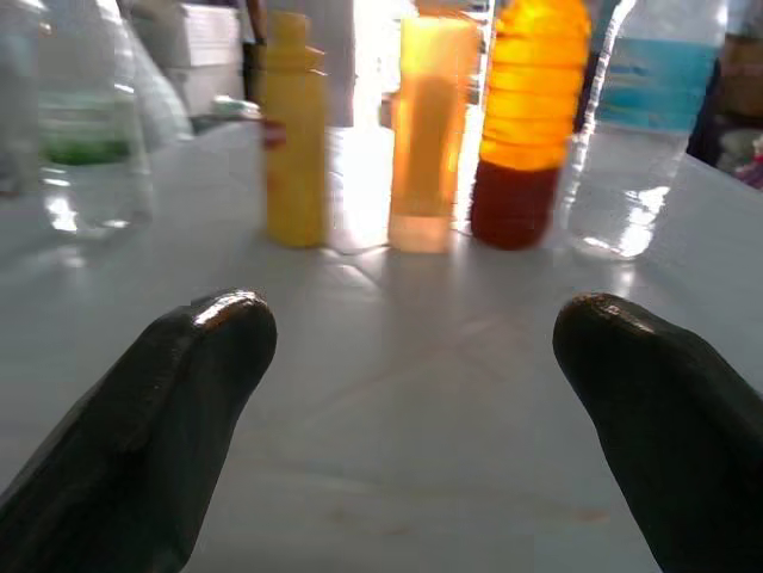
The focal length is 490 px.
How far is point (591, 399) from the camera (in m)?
0.092
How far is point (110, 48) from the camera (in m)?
0.312
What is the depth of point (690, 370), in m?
0.067
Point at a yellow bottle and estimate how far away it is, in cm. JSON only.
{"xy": [292, 82], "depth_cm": 29.8}
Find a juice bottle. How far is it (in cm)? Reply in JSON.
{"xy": [539, 56], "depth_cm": 30.4}
